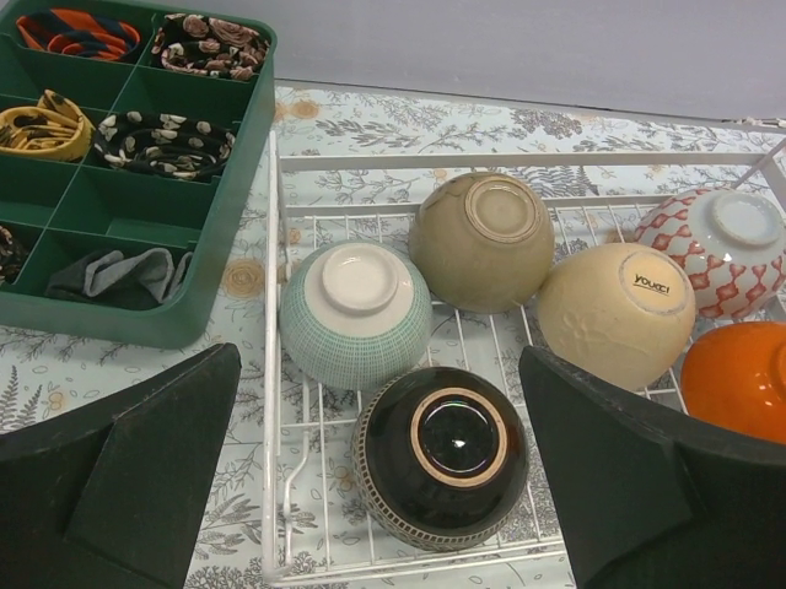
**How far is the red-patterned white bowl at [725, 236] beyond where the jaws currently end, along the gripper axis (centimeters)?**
17.8 centimeters along the approach axis.

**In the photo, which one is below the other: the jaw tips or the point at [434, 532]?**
In the photo, the point at [434, 532] is below the jaw tips.

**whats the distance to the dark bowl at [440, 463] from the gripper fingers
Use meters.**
Distance is 0.126 meters.

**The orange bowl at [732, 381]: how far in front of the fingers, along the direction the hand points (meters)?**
About 0.083 meters along the axis.

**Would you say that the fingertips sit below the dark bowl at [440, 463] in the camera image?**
No.

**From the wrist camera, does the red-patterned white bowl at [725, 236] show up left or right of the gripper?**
From what I can see, right.

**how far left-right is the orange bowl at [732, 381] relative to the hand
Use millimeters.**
Approximately 237 millimeters right.

